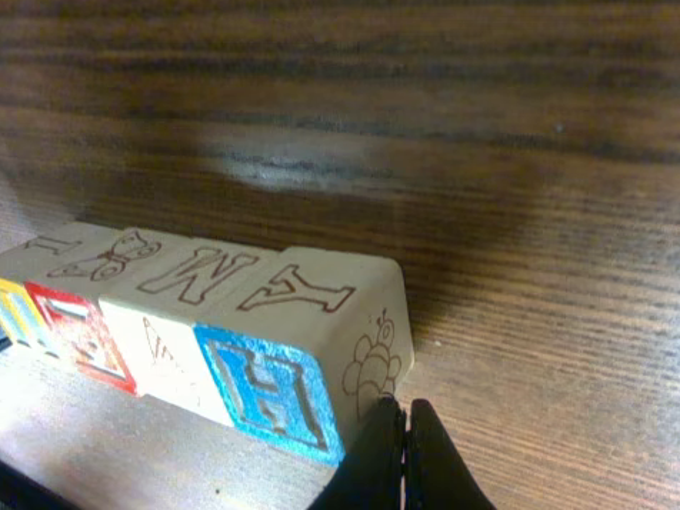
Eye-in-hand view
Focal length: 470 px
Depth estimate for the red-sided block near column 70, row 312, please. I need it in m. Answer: Depth: 0.110 m.
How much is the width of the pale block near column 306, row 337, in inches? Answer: Close to 1.4 in.
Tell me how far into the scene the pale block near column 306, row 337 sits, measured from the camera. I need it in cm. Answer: Estimated at 7.8 cm.
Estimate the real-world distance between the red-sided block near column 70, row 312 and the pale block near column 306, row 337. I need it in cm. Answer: They're about 7.1 cm apart.
